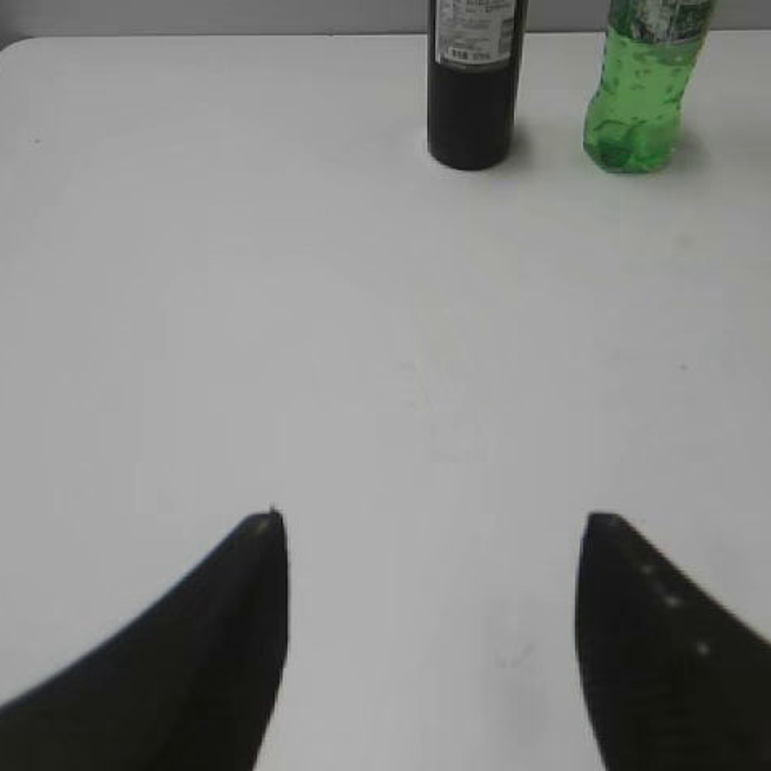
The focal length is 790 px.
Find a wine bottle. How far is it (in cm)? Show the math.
Pixel: (473, 79)
Edge pixels: (427, 83), (517, 85)
Apparent span = √((517 − 427)² + (85 − 83)²) = 90 px
True span ≈ 5.7 cm
Depth = focal length × true span / apparent span = 790 × 5.7 / 90 = 50.0 cm
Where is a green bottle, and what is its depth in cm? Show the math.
Pixel: (643, 89)
Edge pixels: (599, 73), (684, 91)
Apparent span = √((684 − 599)² + (91 − 73)²) = 87 px
True span ≈ 5.3 cm
Depth = focal length × true span / apparent span = 790 × 5.3 / 87 = 48.1 cm
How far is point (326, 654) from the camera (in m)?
0.324
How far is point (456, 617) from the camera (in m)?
0.334
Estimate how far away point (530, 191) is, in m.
0.524
